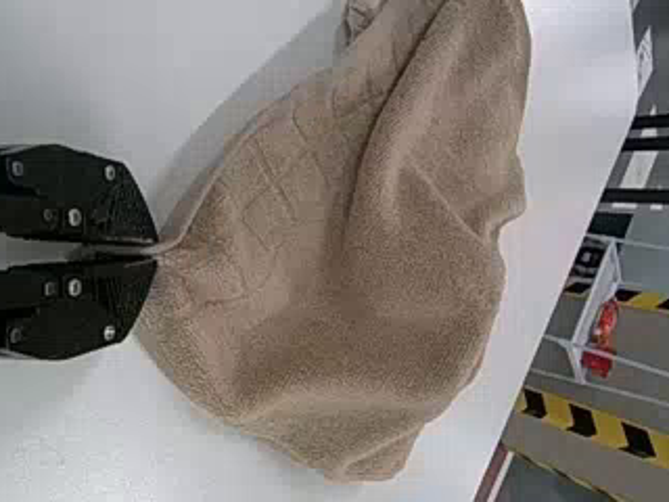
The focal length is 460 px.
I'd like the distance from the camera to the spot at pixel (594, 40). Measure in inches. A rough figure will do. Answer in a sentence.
The spot at pixel (594, 40) sits 23 inches from the camera.

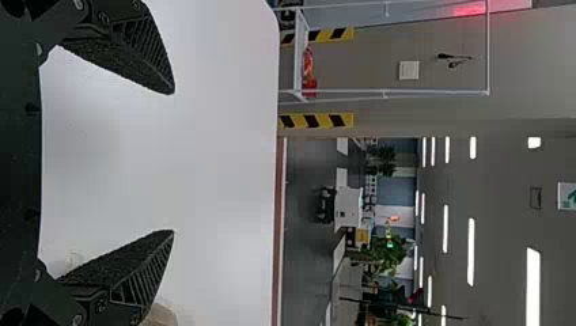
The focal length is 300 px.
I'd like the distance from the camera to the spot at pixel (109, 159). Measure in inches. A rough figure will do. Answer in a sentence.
The spot at pixel (109, 159) sits 10 inches from the camera.

